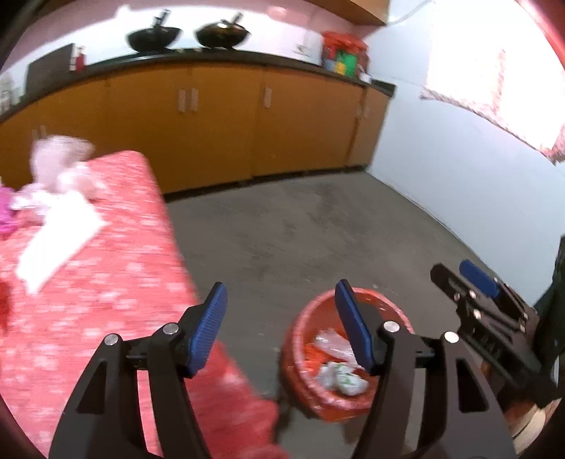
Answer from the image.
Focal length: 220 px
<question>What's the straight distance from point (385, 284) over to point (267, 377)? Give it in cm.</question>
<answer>62.4</answer>
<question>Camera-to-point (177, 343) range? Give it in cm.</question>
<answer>6.5</answer>
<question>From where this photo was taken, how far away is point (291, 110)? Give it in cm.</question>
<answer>110.5</answer>
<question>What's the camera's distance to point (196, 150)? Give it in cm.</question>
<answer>97.5</answer>
